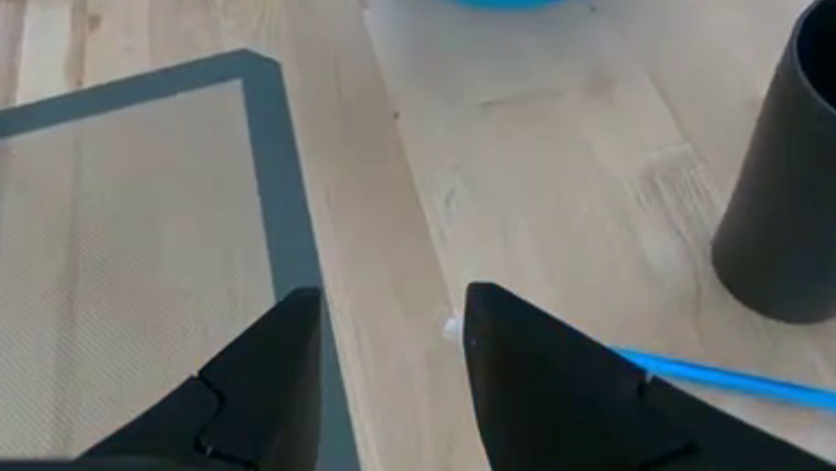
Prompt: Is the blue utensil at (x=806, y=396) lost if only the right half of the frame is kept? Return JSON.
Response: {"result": "no"}

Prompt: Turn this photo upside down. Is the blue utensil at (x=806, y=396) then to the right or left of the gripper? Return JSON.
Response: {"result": "left"}

